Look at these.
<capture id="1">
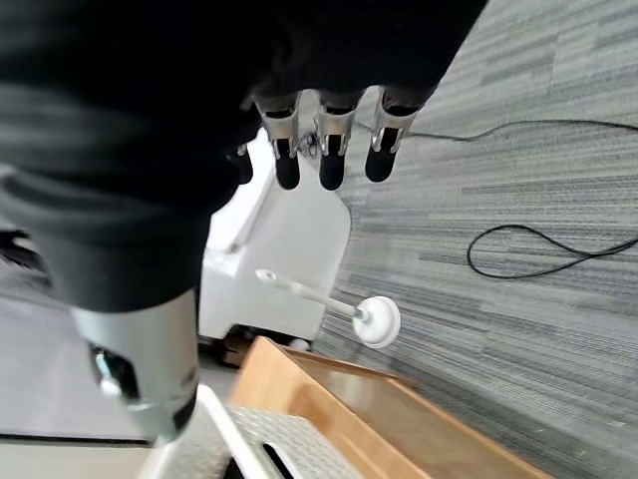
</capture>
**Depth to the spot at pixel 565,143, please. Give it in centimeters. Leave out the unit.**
70.4

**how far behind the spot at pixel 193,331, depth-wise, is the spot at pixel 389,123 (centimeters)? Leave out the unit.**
4.8

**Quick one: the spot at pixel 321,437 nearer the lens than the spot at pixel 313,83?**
nope

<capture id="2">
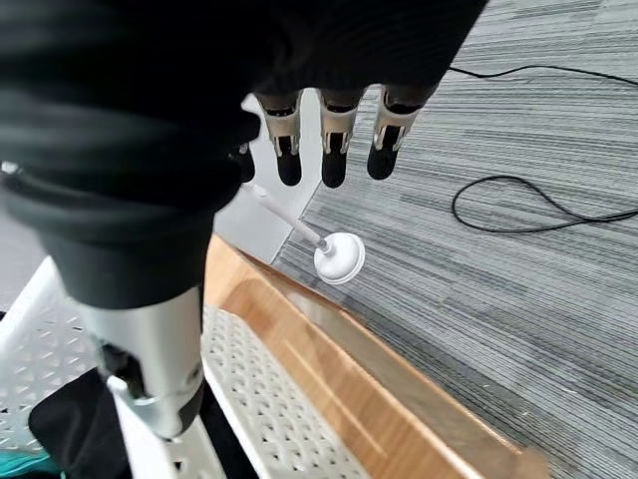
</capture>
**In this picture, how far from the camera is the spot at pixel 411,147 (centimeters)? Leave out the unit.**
81.9

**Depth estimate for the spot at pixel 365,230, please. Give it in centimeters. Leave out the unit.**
79.8

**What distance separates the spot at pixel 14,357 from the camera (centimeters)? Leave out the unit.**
18.8

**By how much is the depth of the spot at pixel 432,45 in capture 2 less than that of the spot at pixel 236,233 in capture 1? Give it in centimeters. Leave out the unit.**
72.4

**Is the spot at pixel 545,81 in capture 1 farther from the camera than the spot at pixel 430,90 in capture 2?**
yep

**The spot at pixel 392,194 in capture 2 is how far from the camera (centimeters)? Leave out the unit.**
79.7

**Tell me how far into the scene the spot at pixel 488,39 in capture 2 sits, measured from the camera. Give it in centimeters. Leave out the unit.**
81.5

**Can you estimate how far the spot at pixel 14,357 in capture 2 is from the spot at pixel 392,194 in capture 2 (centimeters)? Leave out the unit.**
75.9

